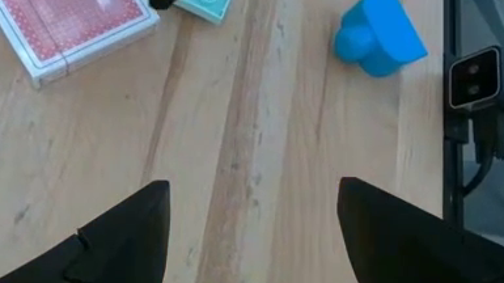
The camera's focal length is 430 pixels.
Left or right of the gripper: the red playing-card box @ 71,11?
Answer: Left, as far as I can tell.
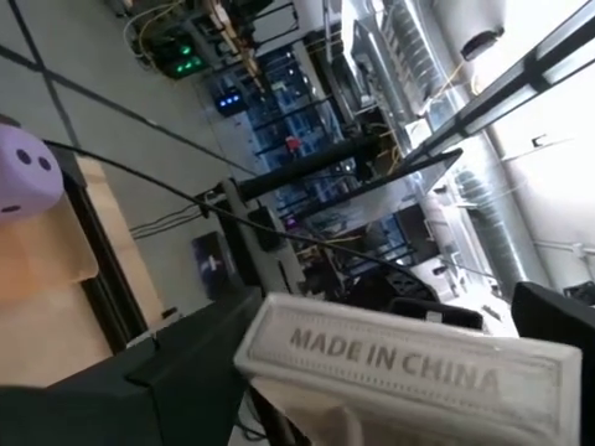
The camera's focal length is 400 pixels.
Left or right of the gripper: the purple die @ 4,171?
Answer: Left, as far as I can tell.
